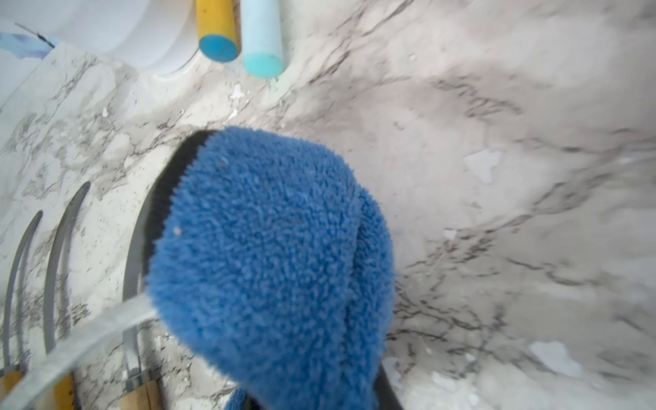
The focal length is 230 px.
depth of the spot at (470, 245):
4.2 in
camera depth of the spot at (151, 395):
6.4 in
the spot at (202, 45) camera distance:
6.2 in
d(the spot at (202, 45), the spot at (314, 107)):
3.6 in
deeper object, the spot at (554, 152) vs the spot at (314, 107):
The spot at (314, 107)
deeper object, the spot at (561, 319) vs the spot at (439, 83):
The spot at (439, 83)
